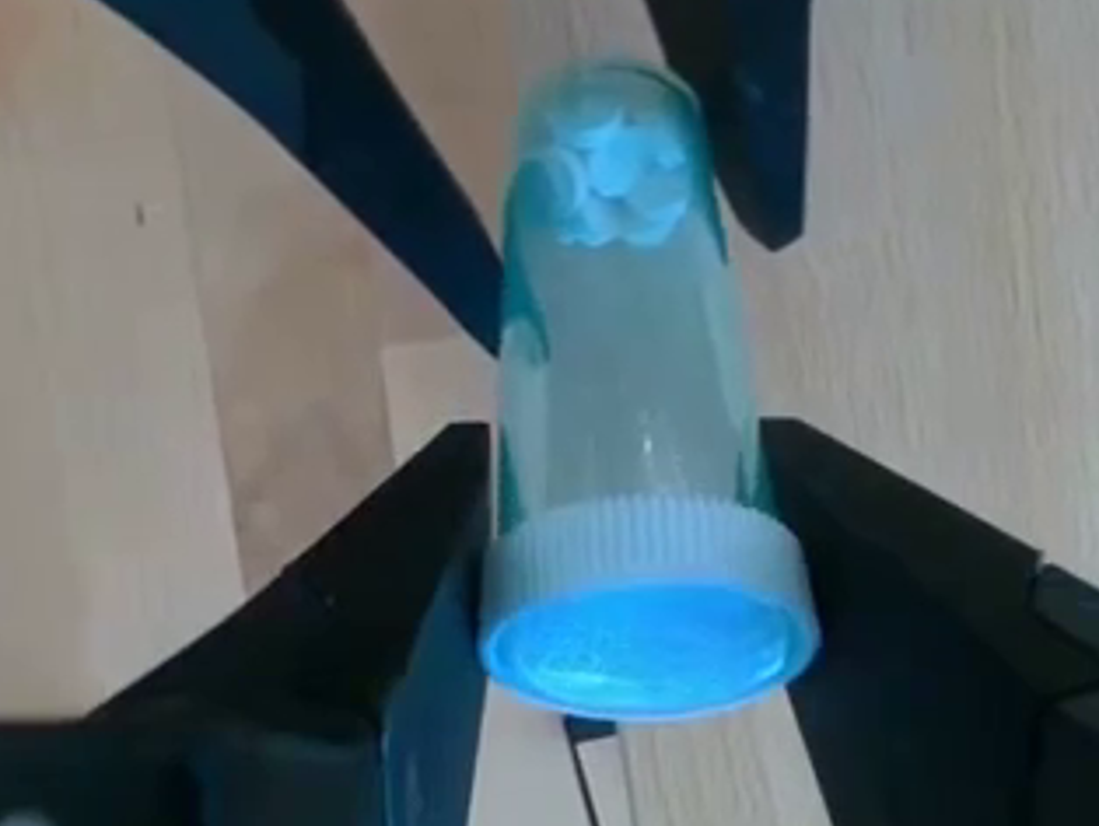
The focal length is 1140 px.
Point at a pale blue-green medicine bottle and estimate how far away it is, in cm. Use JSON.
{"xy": [645, 617], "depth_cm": 8.5}
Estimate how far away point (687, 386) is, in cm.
9.5
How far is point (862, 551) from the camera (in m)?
0.082
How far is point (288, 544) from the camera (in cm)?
32.5
